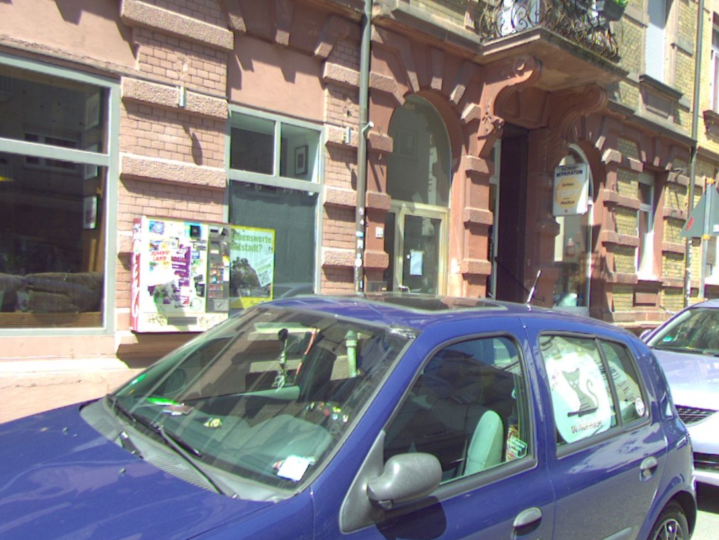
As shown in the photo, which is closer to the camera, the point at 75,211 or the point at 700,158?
the point at 75,211

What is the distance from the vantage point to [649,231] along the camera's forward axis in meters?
13.7

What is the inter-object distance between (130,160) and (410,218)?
481 cm

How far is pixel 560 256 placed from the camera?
1219cm

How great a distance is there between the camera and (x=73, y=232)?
238 inches

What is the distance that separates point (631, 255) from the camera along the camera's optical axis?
13165 mm

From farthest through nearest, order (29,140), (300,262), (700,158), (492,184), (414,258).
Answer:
1. (700,158)
2. (492,184)
3. (414,258)
4. (300,262)
5. (29,140)

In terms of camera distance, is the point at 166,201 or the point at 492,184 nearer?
the point at 166,201

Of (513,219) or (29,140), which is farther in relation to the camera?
(513,219)

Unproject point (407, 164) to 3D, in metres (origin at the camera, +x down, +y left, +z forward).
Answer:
(-1.53, -0.71, 10.10)

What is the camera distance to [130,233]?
5835mm

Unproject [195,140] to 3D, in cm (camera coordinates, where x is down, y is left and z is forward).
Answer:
(-123, 164, 657)

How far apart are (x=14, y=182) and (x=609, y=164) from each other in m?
9.96

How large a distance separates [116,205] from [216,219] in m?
1.04

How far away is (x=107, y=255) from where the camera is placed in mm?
5983

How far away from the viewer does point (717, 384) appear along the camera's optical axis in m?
4.58

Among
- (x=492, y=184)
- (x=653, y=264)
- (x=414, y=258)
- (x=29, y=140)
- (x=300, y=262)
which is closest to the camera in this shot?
(x=29, y=140)

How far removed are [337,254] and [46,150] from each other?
329 cm

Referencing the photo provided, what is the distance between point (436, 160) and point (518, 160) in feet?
5.31

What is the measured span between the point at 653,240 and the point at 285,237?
9210 millimetres

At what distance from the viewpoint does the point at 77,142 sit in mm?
5932

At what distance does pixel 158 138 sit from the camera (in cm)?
637

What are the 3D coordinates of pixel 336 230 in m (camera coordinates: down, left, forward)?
(-0.44, 0.27, 7.80)
